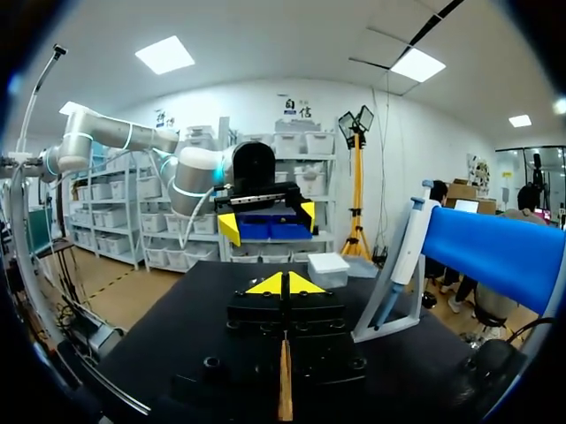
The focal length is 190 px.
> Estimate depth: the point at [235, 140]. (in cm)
221.1 centimeters
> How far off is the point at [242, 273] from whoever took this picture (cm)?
60.9 centimeters
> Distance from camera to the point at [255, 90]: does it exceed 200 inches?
No
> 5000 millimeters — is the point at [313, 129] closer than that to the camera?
Yes
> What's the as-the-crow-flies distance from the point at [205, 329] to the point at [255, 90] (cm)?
270.0 centimeters
